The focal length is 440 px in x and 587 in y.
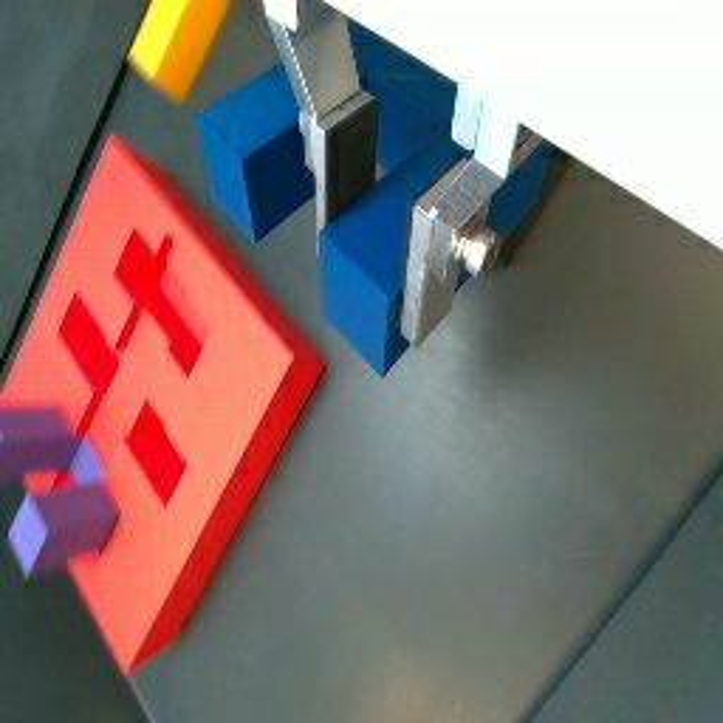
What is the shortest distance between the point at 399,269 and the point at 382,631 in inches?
9.18

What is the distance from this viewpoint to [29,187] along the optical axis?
1.451 feet

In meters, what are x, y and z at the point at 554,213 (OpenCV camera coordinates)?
(0.130, -0.073, 0.284)

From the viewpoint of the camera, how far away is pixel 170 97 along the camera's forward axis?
416 millimetres

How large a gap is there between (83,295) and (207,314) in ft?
0.439

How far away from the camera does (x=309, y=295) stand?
13.71 inches

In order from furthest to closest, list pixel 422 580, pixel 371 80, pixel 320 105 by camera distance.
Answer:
pixel 422 580 → pixel 371 80 → pixel 320 105

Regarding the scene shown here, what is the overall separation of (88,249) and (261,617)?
0.269 metres

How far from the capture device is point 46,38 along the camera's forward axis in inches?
16.07

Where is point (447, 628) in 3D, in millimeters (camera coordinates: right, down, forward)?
(64, 133, 296)

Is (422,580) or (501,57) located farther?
(422,580)

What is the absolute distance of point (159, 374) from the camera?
1.093ft

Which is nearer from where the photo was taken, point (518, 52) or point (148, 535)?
point (518, 52)

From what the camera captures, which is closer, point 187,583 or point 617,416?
point 617,416

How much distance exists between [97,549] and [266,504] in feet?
0.441

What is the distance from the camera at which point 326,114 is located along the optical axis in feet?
0.464

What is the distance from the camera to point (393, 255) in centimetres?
15.1

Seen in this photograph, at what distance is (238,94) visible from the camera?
193 millimetres

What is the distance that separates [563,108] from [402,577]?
0.281 m

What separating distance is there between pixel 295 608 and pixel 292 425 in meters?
0.106

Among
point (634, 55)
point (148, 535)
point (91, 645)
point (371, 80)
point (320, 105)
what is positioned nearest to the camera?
point (634, 55)

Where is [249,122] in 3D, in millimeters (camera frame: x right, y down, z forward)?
(-43, -76, 185)

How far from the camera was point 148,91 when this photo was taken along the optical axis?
0.427m
